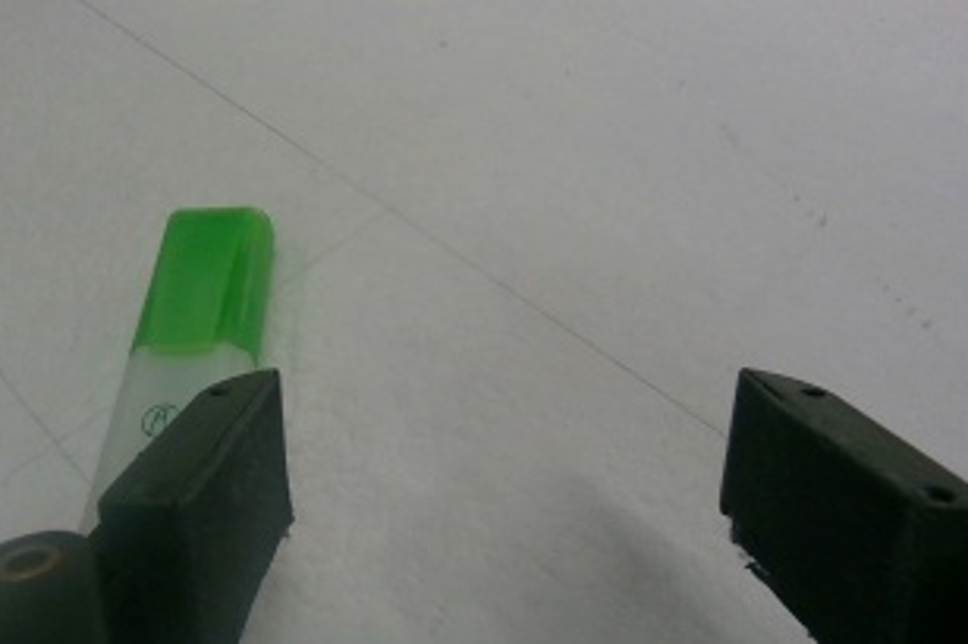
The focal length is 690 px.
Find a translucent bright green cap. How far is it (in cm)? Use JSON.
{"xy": [202, 309], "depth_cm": 13.9}
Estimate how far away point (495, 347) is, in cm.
15.1
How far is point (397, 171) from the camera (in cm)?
18.3
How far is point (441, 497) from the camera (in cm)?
13.1
